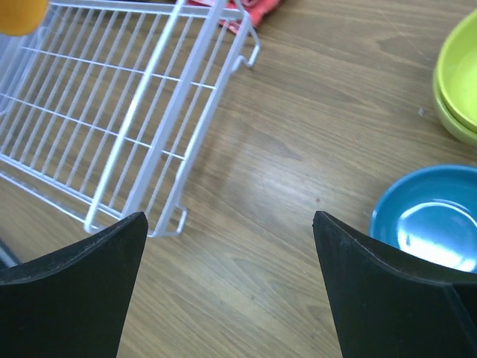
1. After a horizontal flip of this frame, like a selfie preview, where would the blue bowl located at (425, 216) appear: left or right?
left
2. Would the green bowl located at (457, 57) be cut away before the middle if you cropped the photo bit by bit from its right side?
yes
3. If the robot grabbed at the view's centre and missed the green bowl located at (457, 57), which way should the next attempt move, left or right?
right
